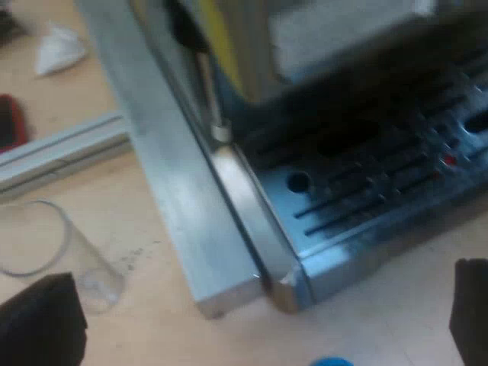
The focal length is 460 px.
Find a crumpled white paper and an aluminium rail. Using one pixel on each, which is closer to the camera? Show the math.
Crumpled white paper: pixel (59, 50), depth ~ 50.0 cm
Aluminium rail: pixel (174, 206), depth ~ 36.4 cm
Depths: 36.4 < 50.0
Closer: aluminium rail
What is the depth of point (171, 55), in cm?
42.2
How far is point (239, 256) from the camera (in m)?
0.34
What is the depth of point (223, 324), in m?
0.37
